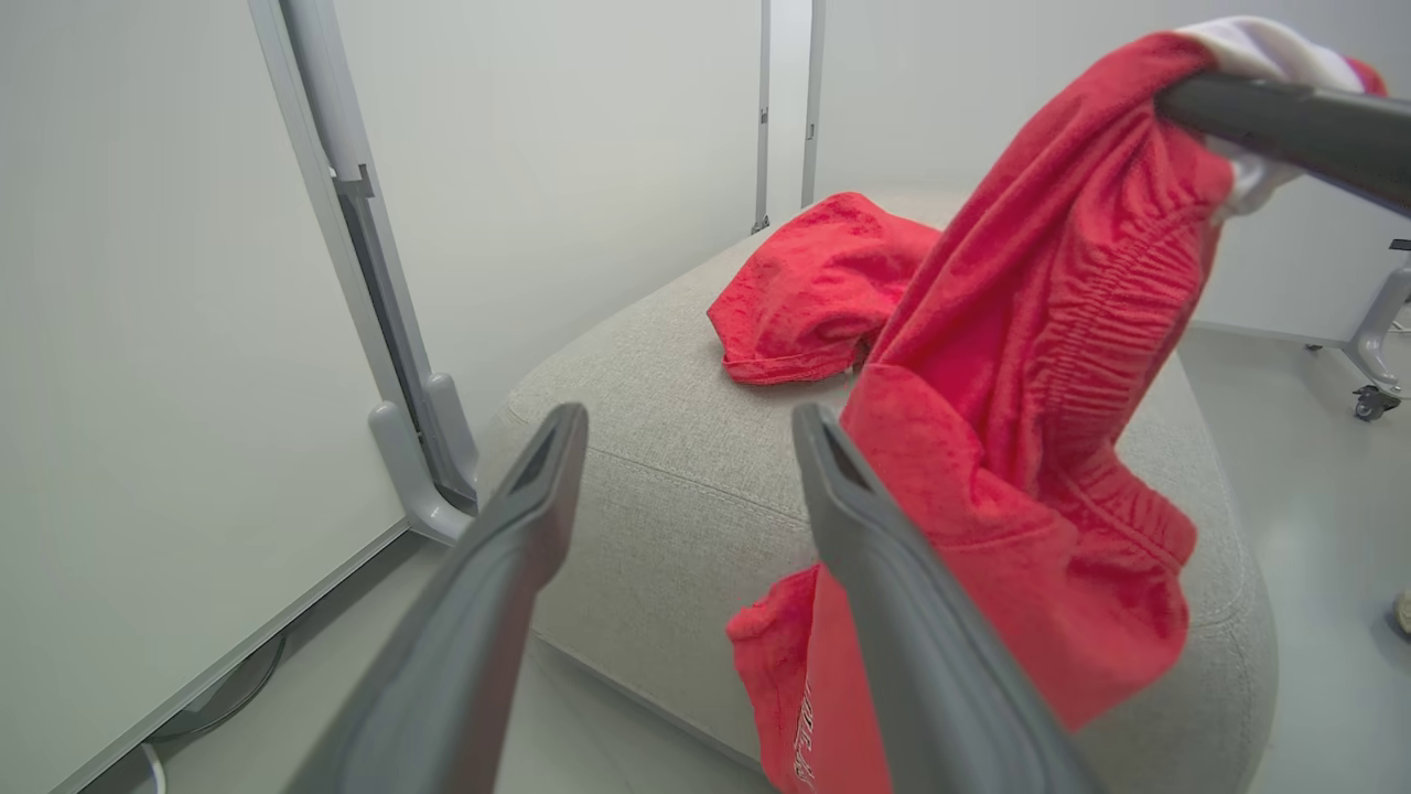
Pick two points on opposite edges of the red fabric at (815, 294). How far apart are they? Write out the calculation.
True size ≈ 16.6 cm
Edge pixels: (745, 381), (883, 211)
Size in pixels = sqrt((883 - 745)^2 + (381 - 211)^2) = 219 px
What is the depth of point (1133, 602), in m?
0.156
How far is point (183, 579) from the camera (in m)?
0.493
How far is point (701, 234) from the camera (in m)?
1.270
